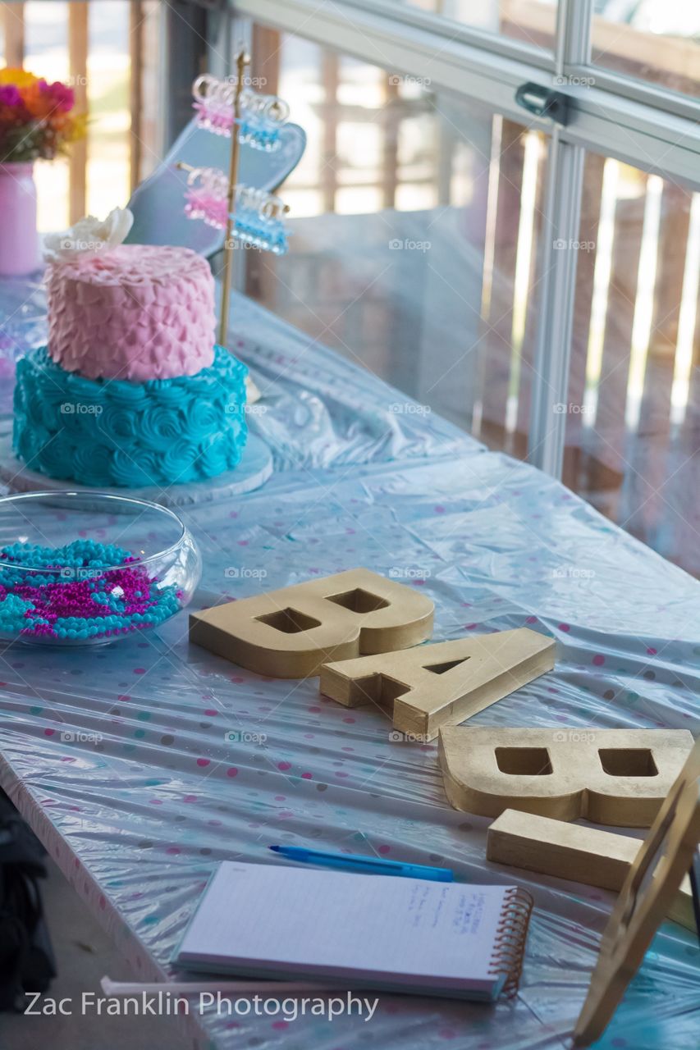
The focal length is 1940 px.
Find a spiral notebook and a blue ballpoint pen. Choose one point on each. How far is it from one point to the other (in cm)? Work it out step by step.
Spiral notebook: pixel (359, 930), depth ~ 124.5 cm
Blue ballpoint pen: pixel (365, 863), depth ~ 132.2 cm
Difference in the image plane ~ 3.0 cm
Depth difference = 132.2 - 124.5 = 7.7 cm
Straight-line distance = sqrt(difference in the image plane**2 + depth difference**2) = sqrt(3.0**2 + 7.7**2) = 8.3 cm
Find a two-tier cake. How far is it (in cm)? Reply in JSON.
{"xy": [130, 371], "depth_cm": 194.2}
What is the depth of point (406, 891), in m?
1.285
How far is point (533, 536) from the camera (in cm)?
191.3
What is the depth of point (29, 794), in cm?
141.0
